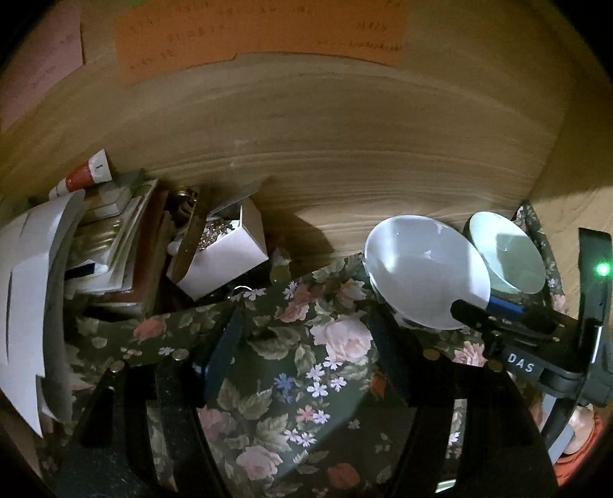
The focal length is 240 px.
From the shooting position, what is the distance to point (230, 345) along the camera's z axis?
0.088 m

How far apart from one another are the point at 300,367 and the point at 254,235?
4.55 inches

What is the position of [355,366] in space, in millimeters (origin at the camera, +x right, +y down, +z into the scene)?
(42, 103, 182)

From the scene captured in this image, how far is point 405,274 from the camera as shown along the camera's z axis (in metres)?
0.244

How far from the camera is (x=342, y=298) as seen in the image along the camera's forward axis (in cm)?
23.3

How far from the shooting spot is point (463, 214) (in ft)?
0.894

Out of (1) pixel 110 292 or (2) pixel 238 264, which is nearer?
(1) pixel 110 292

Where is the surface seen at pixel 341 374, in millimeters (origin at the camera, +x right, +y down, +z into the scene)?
(30, 109, 178)

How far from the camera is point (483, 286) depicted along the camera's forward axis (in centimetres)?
19.1

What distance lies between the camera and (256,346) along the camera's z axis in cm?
18.9

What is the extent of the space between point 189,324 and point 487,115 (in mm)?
315

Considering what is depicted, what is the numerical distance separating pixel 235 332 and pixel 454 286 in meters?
0.232

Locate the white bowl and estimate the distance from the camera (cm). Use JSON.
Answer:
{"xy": [421, 276], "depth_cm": 24.1}

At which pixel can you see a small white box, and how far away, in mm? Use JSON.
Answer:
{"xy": [222, 256], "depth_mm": 146}

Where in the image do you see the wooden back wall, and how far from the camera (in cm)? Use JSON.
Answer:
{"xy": [345, 153], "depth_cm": 18.4}

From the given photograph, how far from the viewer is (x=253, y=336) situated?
0.645 ft

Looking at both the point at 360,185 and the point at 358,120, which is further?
the point at 360,185

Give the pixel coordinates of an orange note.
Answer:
(249, 34)

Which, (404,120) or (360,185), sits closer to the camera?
(404,120)

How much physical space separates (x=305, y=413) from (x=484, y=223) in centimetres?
32.8

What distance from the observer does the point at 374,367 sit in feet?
0.594
